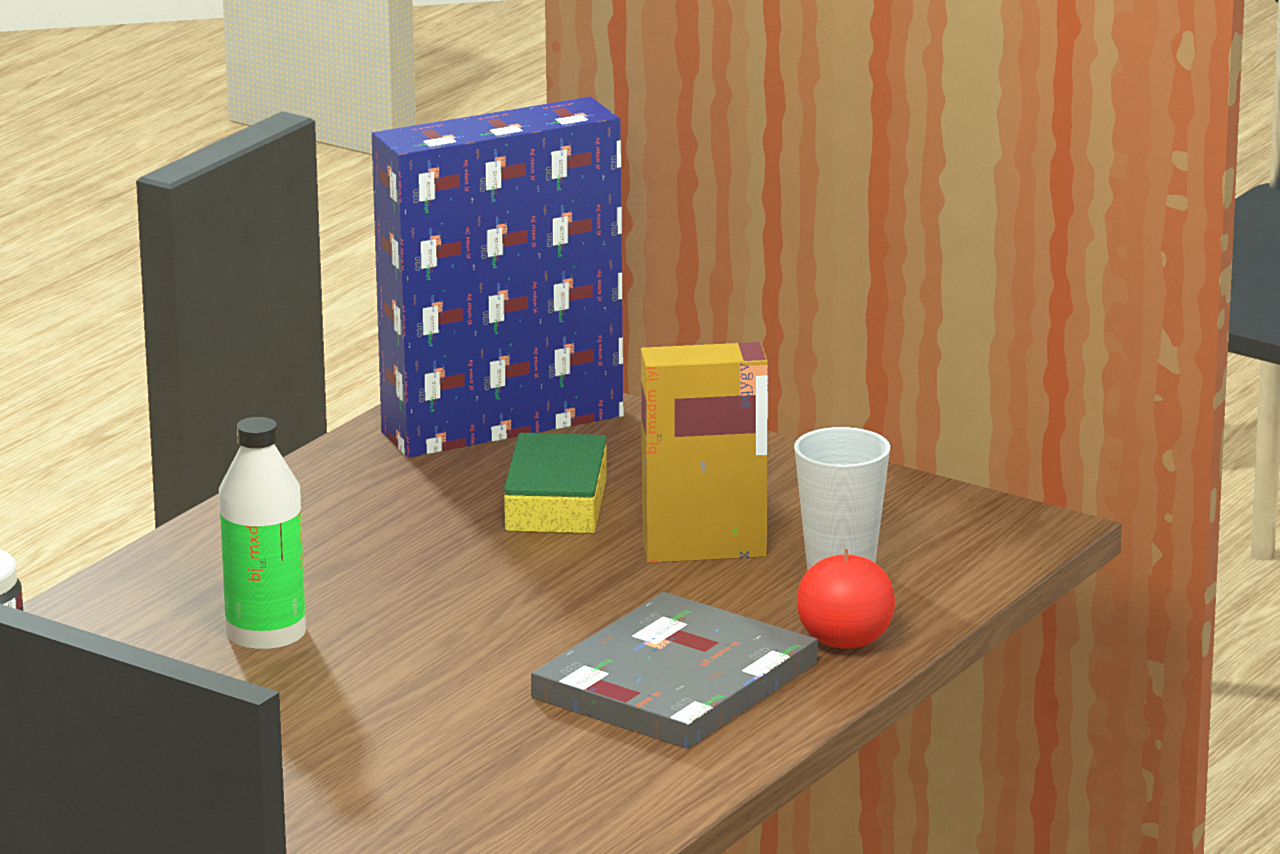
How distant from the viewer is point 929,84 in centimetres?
385.9

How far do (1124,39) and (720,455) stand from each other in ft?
1.578

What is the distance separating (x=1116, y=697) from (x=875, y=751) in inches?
10.62

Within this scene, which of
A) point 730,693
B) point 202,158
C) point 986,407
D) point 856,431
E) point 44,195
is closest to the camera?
point 730,693

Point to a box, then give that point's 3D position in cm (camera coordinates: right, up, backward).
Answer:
[498,274], at (-11.8, 12.7, -382.9)

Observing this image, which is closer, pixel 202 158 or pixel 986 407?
pixel 986 407

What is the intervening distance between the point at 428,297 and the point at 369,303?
229.4cm

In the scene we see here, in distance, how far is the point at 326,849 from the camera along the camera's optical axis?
3.245 m

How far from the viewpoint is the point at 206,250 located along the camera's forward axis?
4834 millimetres

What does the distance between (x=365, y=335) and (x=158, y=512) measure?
1.094 metres

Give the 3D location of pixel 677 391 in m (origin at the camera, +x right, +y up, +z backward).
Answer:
(0.029, 0.028, -3.610)

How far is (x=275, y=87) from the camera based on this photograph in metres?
6.660

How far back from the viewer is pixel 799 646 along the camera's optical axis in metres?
3.483

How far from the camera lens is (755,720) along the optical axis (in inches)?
134.63

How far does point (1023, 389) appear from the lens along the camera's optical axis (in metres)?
3.912

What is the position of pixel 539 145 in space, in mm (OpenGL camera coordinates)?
(-83, 232, -3801)

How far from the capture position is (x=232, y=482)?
11.464 feet

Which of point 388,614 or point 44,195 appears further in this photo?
point 44,195
